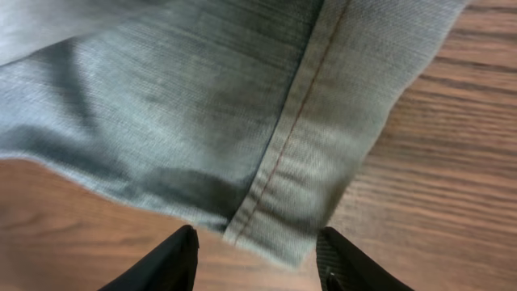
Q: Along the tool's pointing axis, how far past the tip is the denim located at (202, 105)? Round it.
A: 3 centimeters
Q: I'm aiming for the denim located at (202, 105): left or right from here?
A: Left
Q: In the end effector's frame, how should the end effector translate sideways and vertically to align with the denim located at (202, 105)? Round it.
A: Left 2 centimeters, up 4 centimeters
